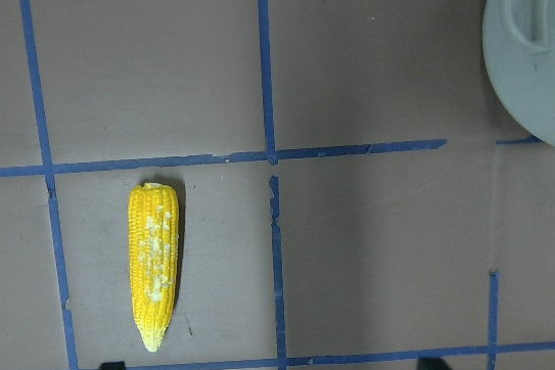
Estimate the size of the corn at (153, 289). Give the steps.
True span ≈ 18.3 cm
Endpoints: (153, 183), (153, 352)
Span in pixels = 352 - 183 = 169 px
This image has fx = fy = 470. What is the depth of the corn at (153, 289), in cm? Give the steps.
Distance = focal length * true span / span in pixels = 470 * 18.3 / 169 = 50.9 cm
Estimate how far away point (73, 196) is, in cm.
51.2
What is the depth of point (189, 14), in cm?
47.7
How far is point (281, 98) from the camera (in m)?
0.49
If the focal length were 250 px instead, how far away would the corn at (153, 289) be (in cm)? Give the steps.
Distance = focal length * true span / span in pixels = 250 * 18.3 / 169 = 27.1 cm
